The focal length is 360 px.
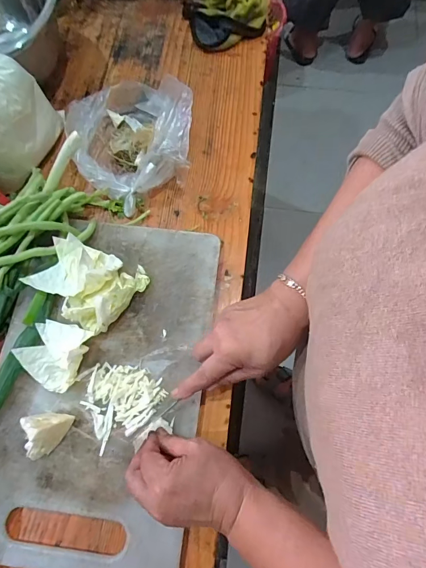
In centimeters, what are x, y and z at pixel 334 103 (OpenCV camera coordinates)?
(47.5, -70.6, 141.5)

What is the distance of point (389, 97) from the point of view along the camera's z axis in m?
1.424

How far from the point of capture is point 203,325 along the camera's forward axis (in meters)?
0.447

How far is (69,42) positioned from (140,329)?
508 millimetres

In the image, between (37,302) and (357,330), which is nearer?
(357,330)

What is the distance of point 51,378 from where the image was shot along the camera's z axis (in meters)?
0.420

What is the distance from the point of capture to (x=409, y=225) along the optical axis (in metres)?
0.198

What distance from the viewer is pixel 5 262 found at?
433mm

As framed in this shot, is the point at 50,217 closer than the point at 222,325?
No

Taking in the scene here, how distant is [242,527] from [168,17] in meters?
0.738

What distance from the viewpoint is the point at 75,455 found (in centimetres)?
40.3

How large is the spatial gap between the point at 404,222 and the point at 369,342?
2.77 inches

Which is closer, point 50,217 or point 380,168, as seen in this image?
point 380,168

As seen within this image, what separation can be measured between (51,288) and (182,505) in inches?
10.87

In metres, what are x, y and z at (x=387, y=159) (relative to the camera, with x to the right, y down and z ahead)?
(0.150, -0.107, 0.310)

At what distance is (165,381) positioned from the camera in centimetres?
43.1

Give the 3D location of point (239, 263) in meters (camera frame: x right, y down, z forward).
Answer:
(0.035, -0.028, 0.483)

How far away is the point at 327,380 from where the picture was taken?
228mm

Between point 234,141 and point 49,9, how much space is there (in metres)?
0.322

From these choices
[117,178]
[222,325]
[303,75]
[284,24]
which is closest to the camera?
[222,325]

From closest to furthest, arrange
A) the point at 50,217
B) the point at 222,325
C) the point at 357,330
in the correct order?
1. the point at 357,330
2. the point at 222,325
3. the point at 50,217

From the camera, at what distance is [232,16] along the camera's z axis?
58.7 centimetres

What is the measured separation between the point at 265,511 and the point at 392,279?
0.767 feet
